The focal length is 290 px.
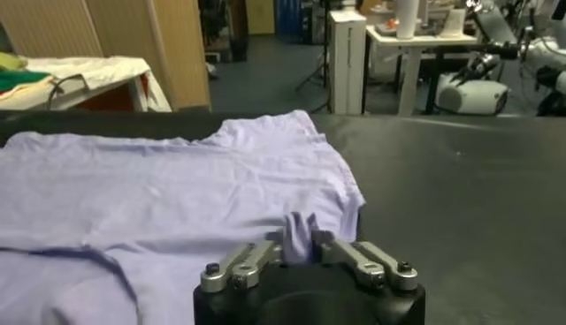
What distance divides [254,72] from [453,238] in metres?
3.457

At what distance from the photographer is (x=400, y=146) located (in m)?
0.399

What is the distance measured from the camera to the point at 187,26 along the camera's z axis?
7.060 ft

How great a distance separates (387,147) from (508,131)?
18.4cm

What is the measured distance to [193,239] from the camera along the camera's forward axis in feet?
0.899

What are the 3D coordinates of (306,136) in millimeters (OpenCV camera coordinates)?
(31, -45, 422)

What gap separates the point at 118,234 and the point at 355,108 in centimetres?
110.4

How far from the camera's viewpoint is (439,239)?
264 mm

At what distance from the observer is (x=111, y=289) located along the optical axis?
0.843 ft

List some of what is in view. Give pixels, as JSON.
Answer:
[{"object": "T-shirt", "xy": [158, 194]}]

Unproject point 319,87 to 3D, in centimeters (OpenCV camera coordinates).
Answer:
(34.9, -79.5, 290.6)

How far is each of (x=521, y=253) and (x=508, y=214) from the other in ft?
0.166

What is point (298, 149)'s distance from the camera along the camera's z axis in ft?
1.299

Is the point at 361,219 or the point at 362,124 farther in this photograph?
the point at 362,124

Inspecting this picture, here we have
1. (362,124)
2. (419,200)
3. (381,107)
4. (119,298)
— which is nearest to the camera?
(119,298)

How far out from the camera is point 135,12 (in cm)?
191.2

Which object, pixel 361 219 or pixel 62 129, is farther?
pixel 62 129

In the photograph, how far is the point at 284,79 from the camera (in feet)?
10.527
